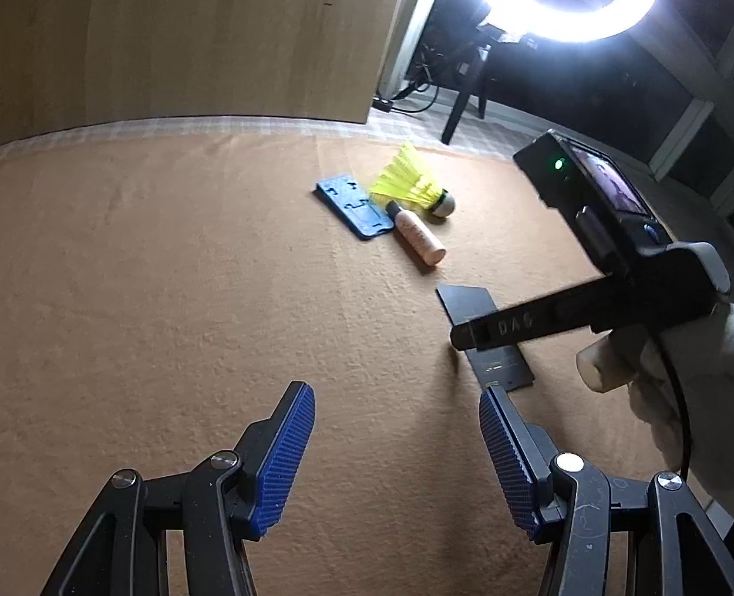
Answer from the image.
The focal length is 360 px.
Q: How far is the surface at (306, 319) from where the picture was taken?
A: The surface at (306, 319) sits about 24.6 centimetres away.
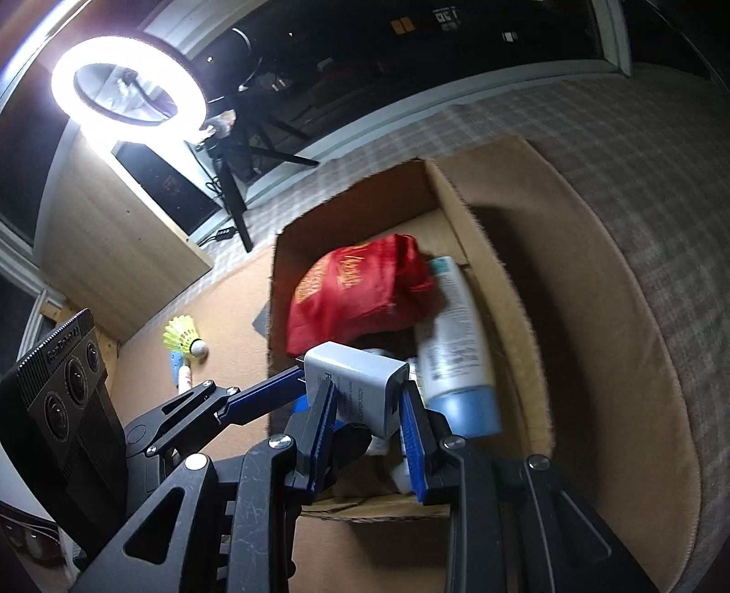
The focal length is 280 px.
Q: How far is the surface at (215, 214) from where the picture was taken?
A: The surface at (215, 214) sits about 54.4 centimetres away.
